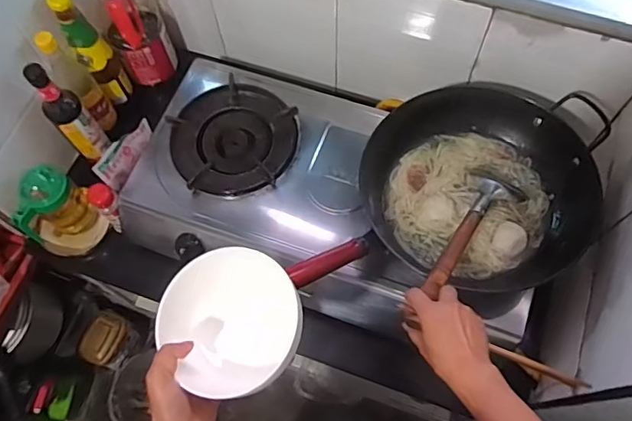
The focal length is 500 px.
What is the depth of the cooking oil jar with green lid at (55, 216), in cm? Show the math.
Edge pixels: (21, 177), (98, 244)
True size ≈ 18.7 cm
Size in the image = √((98 - 21)² + (244 - 177)²) = 102 px
Depth = focal length × true size / size in the image = 500 × 18.7 / 102 = 91.7 cm
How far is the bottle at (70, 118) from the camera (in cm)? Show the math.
Edge pixels: (24, 66), (103, 153)
True size ≈ 20.9 cm
Size in the image = √((103 - 24)² + (153 - 66)²) = 118 px
Depth = focal length × true size / size in the image = 500 × 20.9 / 118 = 88.6 cm
